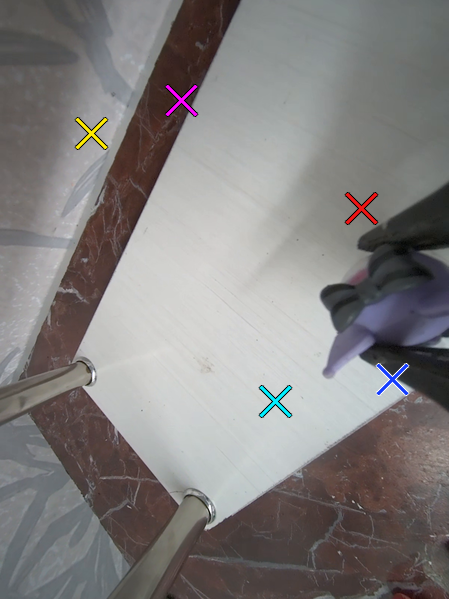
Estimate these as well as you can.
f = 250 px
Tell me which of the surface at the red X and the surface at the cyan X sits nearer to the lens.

The surface at the red X

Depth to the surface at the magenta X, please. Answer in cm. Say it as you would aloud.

Twenty-four centimetres

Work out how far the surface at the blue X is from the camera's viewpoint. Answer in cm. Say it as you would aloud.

Thirteen centimetres

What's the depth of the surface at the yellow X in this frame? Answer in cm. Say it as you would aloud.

Twenty-nine centimetres

